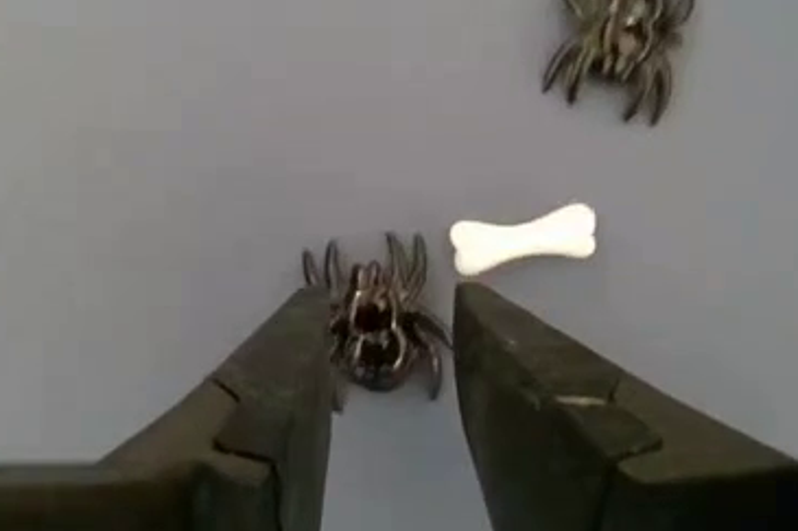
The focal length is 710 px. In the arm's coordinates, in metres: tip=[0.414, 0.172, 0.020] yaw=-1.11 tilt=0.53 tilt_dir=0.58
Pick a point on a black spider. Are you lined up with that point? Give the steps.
Black spider: at (372, 313)
Spot straight below the gripper: (386, 329)
Offset right in the picture ≈ -0.002 m
Offset up in the picture ≈ 0.003 m
Picture right, in the arm's axes = (cos(yaw), sin(yaw)) = (cos(-1.11), sin(-1.11)) = (0.445, -0.896)
Picture up, in the arm's axes = (-sin(yaw), cos(yaw)) = (0.896, 0.445)
Move = offset right × picture right + offset up × picture up = -0.002 × (0.445, -0.896) + 0.003 × (0.896, 0.445) = (0.002, 0.003) m
Target = tip + move = (0.414, 0.172) + (0.002, 0.003) = (0.416, 0.175) m
Length of the move = √(0.002² + 0.003²) = 0.004 m
Lined up (within 0.02 m)? 0.004 < 0.02, so yes
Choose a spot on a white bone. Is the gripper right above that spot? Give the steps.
White bone: at (523, 239)
Spot straight below the gripper: (386, 329)
Offset right in the picture ≈ 0.025 m
Offset up in the picture ≈ 0.016 m
Picture right, in the arm's axes = (cos(yaw), sin(yaw)) = (cos(-1.11), sin(-1.11)) = (0.445, -0.896)
Picture up, in the arm's axes = (-sin(yaw), cos(yaw)) = (0.896, 0.445)
Move = offset right × picture right + offset up × picture up = 0.025 × (0.445, -0.896) + 0.016 × (0.896, 0.445) = (0.025, -0.015) m
Target = tip + move = (0.414, 0.172) + (0.025, -0.015) = (0.439, 0.157) m
Length of the move = √(0.025² + (-0.015)²) = 0.029 m
Lined up (within 0.02 m)? 0.029 ≥ 0.02, so no
